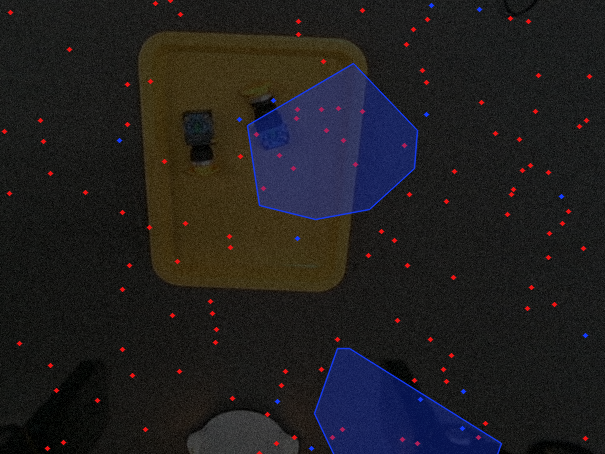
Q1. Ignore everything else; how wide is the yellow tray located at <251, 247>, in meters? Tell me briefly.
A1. roughly 0.268 metres

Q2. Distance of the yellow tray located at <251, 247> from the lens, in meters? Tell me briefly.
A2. 0.660 metres from the camera.

